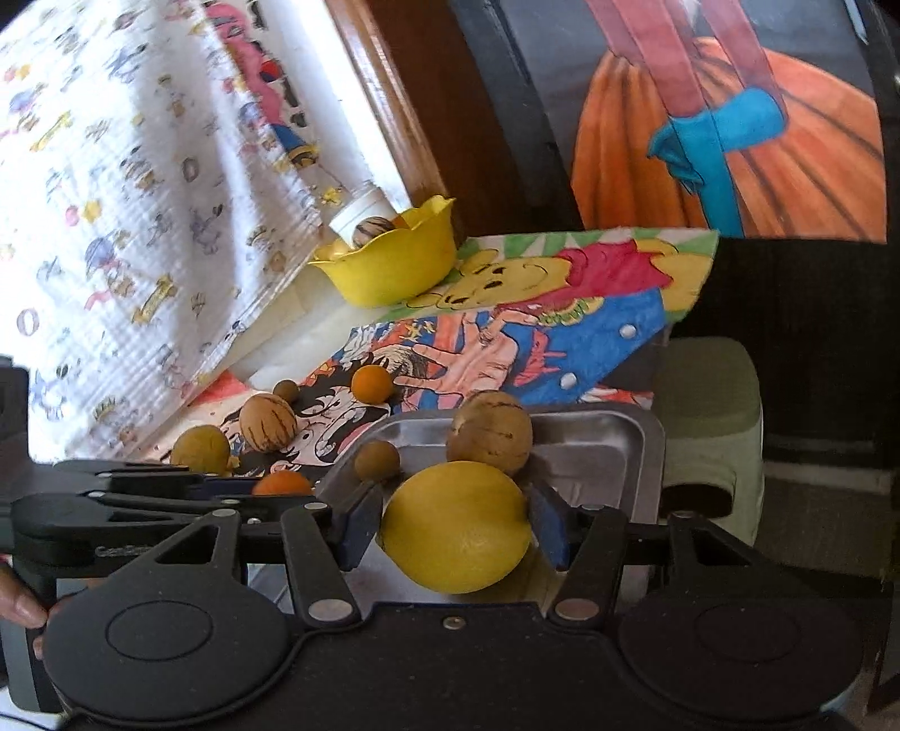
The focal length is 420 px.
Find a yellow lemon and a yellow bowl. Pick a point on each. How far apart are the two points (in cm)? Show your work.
Yellow lemon: at (454, 526), depth ~ 12.7 cm
Yellow bowl: at (401, 262), depth ~ 48.4 cm
Gap across the image ~ 20.2 cm
Depth gap = 48.4 - 12.7 = 35.7 cm
Distance = sqrt(gap across the image**2 + depth gap**2) = sqrt(20.2**2 + 35.7**2) = 41.0 cm
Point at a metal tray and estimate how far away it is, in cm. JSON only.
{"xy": [598, 452], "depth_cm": 20.9}
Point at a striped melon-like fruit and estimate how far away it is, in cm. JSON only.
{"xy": [267, 420], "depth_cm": 32.9}
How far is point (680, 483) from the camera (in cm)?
58.7
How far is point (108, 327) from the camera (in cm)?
36.1
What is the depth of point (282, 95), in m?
0.502
